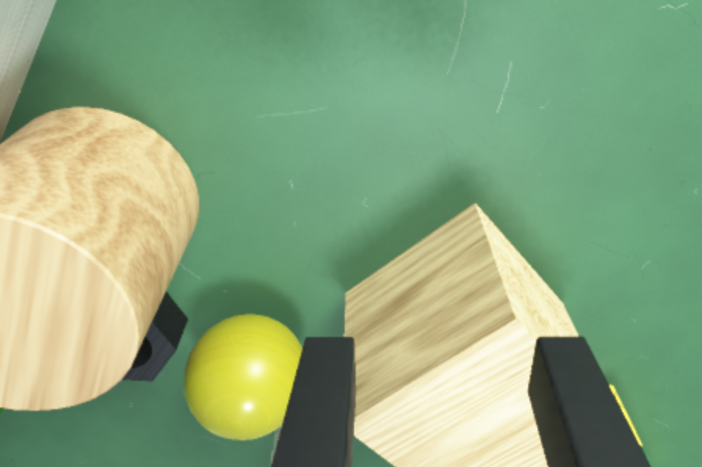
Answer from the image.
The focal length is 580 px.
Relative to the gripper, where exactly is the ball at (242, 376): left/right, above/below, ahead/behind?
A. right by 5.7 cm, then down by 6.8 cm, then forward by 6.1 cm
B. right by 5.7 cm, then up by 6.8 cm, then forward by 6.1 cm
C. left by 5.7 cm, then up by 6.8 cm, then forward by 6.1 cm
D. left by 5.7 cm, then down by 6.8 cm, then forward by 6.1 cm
D. left by 5.7 cm, then down by 6.8 cm, then forward by 6.1 cm
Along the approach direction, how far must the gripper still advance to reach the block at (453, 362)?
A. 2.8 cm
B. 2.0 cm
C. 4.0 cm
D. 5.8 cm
C. 4.0 cm
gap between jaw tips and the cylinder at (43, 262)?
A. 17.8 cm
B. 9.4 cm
B. 9.4 cm
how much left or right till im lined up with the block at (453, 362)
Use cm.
right by 0.8 cm
